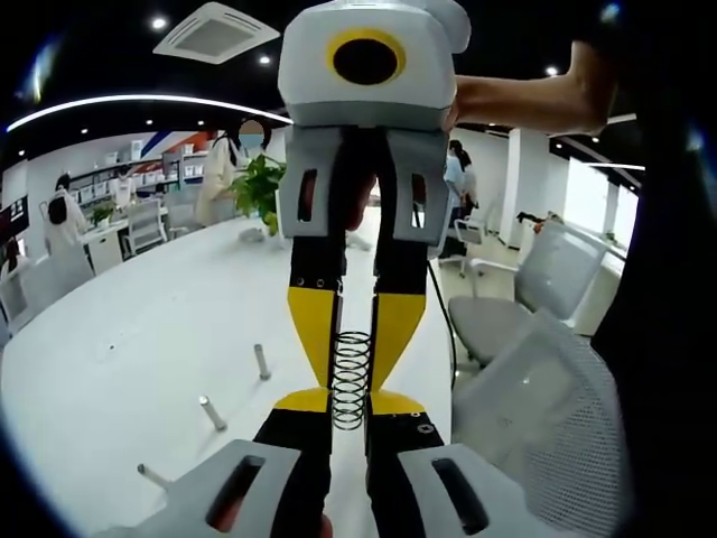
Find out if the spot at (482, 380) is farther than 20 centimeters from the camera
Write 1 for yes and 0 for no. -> 1
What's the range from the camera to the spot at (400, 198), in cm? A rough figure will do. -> 10
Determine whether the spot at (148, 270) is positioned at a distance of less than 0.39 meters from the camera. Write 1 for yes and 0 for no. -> 0
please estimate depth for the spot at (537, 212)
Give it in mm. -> 3381
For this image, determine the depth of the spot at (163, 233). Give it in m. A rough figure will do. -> 2.16
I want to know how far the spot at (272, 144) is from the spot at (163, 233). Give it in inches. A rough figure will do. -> 163
